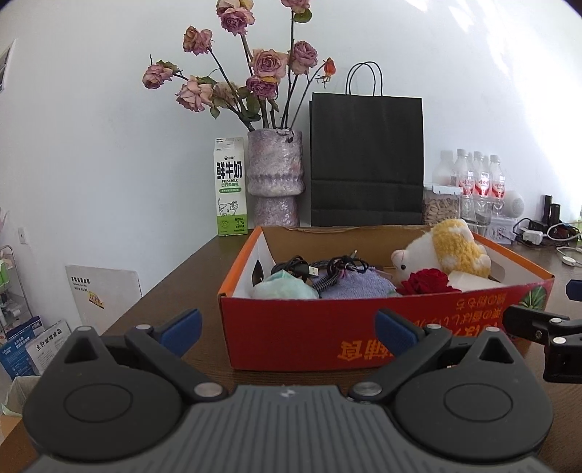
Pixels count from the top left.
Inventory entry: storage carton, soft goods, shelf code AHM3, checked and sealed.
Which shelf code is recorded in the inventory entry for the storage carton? AHM3
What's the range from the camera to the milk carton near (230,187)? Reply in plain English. The milk carton near (230,187) has a depth from the camera of 611 millimetres.
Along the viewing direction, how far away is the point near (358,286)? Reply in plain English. From where the picture was taken, the point near (358,286) is about 282 millimetres away.
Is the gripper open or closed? The gripper is open.
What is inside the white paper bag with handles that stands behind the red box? The paper bag with handles behind the red box is black rather than white, and its contents are not visible.
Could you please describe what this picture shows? The picture shows a dark wooden table holding an open box filled with soft items, with a vase of flowers, a paper bag and some bottles behind it, and a black gripper in the foreground.
